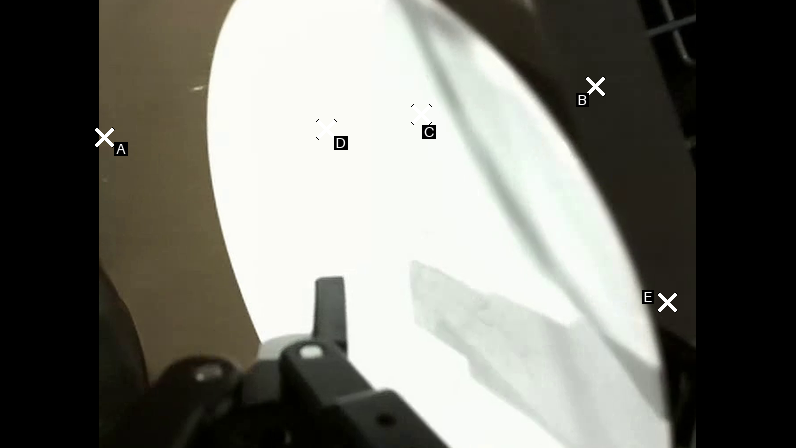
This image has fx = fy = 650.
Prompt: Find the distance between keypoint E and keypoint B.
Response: roughly 53 mm

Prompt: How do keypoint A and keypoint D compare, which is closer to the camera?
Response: keypoint D

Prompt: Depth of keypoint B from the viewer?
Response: roughly 154 mm

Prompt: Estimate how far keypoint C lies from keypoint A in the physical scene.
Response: roughly 306 mm

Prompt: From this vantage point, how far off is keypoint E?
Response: roughly 158 mm

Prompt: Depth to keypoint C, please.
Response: roughly 162 mm

